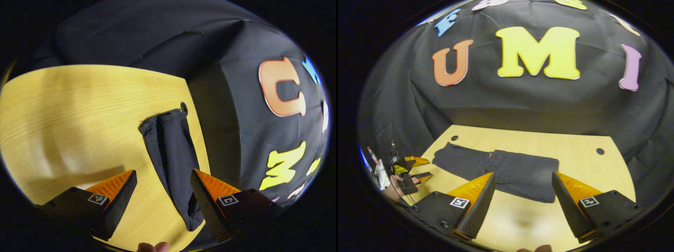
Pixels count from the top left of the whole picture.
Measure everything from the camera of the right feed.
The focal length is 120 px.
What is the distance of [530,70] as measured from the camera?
435mm

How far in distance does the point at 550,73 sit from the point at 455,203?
0.535 meters

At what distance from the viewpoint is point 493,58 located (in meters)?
0.451

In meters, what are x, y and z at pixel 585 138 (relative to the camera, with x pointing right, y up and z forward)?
(0.469, -0.080, 0.538)

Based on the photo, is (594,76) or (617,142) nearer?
(594,76)

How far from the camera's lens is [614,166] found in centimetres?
31.7

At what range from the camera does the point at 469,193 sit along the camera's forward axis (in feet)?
0.304

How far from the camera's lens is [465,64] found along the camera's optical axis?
50.4 centimetres

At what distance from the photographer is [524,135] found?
0.648 metres

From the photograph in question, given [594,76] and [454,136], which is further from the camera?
[454,136]

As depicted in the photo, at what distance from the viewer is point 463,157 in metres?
0.504

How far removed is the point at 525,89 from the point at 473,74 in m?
0.299

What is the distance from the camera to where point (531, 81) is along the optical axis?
0.462 meters

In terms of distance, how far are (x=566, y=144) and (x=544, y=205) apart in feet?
1.244

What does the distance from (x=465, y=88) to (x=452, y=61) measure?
234mm

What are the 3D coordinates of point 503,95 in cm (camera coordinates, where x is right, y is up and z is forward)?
(-1.3, 17.4, 54.6)

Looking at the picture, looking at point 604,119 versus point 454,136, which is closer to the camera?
point 604,119
